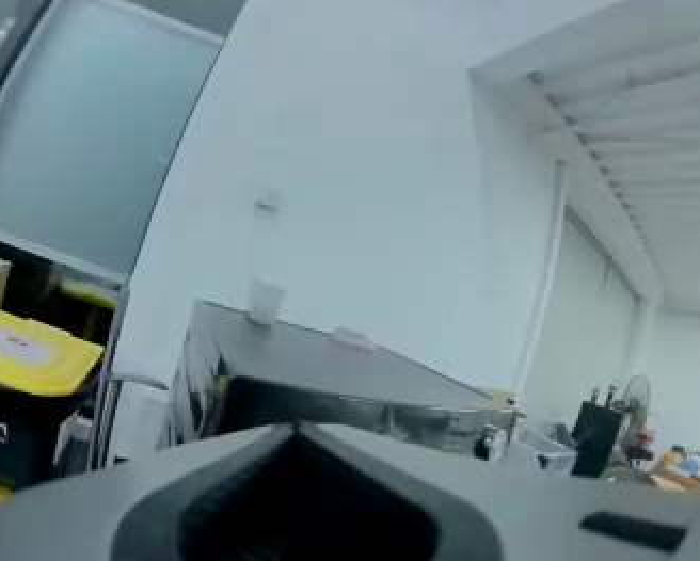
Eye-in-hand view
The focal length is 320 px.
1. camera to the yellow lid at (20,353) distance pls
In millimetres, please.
Roughly 521 millimetres.
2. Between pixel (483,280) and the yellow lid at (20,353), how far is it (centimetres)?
About 191.0 centimetres.
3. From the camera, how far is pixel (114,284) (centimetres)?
Roughly 108.2 centimetres.
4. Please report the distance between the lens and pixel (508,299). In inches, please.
Somewhere near 73.2 inches.
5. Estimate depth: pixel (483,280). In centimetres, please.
It's 170.4 centimetres away.
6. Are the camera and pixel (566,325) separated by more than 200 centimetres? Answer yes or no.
yes
